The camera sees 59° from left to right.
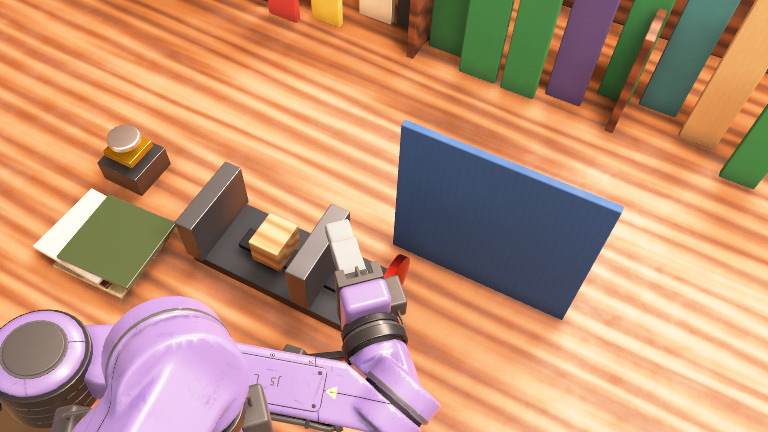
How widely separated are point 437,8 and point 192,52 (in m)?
0.489

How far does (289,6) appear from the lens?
137.2 cm

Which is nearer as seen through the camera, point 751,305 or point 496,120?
point 751,305

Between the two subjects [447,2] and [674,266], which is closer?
[674,266]

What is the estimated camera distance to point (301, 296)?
3.181ft

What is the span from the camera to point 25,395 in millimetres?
596

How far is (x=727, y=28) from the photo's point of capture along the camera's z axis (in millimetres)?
1319

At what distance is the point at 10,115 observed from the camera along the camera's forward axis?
1.240m

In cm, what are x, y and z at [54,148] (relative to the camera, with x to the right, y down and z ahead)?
(-58.2, -11.9, 119.9)

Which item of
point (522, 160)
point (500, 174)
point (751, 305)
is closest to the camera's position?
point (500, 174)

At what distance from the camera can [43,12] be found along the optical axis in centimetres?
140.0

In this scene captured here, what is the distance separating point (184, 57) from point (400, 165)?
629mm

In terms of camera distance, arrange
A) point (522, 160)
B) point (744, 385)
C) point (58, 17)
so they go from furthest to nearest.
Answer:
point (58, 17)
point (522, 160)
point (744, 385)

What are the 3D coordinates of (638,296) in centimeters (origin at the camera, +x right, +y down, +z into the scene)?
(39.9, 12.6, 106.4)

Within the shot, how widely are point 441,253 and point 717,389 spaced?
1.454 feet

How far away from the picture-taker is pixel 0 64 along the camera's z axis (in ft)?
4.306

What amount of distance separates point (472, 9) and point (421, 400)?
0.790m

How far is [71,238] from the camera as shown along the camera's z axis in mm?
1050

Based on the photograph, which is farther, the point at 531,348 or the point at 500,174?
the point at 531,348

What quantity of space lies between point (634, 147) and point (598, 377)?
0.461 meters

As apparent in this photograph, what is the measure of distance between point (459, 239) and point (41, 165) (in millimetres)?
737

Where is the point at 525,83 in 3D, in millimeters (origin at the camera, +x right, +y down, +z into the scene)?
(265, -248, 1273)

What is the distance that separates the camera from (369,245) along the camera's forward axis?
110.4cm
